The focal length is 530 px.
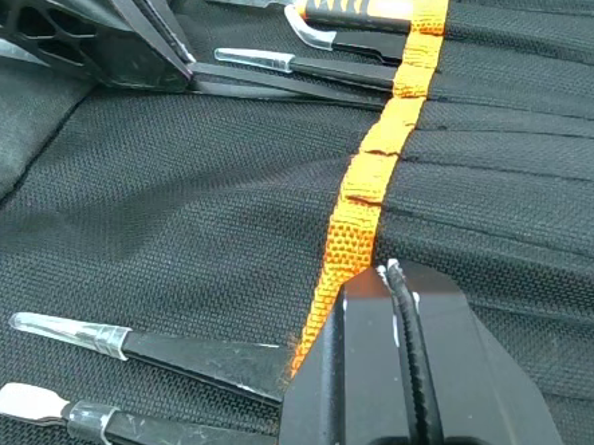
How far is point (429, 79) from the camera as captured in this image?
13.2cm

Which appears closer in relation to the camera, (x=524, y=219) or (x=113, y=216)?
(x=524, y=219)

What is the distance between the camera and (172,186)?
0.127 meters

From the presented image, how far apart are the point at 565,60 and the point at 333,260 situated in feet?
0.279

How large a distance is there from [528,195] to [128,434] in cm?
8.6

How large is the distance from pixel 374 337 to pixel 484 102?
0.080m

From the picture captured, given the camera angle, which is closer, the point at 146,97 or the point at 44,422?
the point at 44,422

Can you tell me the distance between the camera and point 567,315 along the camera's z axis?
92mm

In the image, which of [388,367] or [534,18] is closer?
[388,367]

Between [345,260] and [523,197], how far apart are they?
0.037m

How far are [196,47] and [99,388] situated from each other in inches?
3.83

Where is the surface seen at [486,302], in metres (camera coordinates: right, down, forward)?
(0.036, 0.015, 0.096)

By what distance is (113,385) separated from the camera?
99 millimetres

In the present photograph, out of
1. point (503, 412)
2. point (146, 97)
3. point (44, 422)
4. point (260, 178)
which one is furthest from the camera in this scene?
point (146, 97)

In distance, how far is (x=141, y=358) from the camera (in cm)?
10.0

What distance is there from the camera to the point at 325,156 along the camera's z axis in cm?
12.3

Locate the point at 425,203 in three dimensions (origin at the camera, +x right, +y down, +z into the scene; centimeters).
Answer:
(2.6, -0.4, 10.4)

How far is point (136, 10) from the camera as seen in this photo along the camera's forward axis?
12.7 cm

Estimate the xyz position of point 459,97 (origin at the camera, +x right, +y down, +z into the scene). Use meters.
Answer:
(0.040, -0.031, 0.127)

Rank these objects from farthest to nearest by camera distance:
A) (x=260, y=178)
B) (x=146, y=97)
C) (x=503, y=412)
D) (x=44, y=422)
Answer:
(x=146, y=97)
(x=260, y=178)
(x=44, y=422)
(x=503, y=412)

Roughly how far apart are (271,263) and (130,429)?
0.040 metres

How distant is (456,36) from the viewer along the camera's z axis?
14.2cm

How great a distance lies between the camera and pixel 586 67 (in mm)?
131
